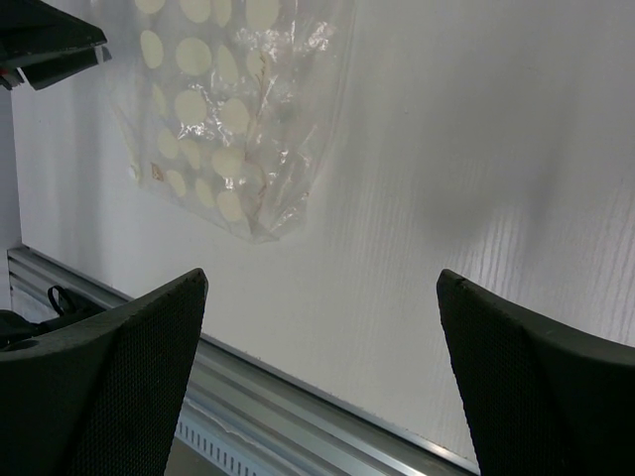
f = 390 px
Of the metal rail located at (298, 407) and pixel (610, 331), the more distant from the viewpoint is the metal rail located at (298, 407).
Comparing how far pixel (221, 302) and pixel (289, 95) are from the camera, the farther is pixel (221, 302).
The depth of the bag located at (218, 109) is 380 mm.
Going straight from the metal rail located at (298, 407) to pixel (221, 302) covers 132 mm.
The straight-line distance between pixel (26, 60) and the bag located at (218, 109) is 160 mm.
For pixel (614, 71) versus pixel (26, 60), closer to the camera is pixel (614, 71).
